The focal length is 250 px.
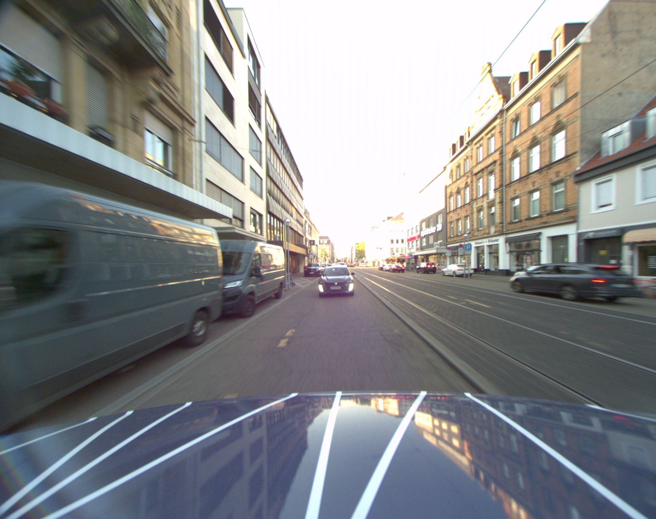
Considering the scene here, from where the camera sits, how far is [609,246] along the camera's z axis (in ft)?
52.5

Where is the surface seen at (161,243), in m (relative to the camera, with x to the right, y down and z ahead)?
(-2.56, -0.24, 3.99)

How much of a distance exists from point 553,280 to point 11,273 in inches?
553

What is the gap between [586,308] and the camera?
27.2ft

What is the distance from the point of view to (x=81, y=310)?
272 centimetres

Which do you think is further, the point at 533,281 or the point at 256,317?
the point at 533,281

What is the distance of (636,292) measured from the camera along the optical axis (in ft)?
24.2

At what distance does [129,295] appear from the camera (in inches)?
131

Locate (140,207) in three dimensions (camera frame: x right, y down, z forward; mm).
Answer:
(-6148, -1693, 8581)

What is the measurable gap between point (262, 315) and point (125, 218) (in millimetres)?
5622

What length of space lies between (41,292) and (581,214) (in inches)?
968

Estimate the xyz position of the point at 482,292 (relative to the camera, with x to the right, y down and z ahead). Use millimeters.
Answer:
(7855, 1668, 12277)

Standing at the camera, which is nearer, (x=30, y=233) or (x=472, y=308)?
(x=30, y=233)

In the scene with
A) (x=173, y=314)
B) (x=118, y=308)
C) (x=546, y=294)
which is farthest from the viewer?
(x=546, y=294)

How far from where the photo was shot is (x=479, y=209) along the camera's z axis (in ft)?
93.2

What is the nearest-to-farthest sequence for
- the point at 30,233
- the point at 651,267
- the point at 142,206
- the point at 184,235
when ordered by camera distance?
the point at 30,233 → the point at 184,235 → the point at 142,206 → the point at 651,267

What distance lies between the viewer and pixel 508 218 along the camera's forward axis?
936 inches

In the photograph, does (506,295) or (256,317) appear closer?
(256,317)

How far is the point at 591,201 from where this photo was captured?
15687mm

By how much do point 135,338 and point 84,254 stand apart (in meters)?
1.23

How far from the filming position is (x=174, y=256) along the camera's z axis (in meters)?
4.28

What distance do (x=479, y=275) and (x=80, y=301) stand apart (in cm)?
3210

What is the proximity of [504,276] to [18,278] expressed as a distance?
29535 millimetres
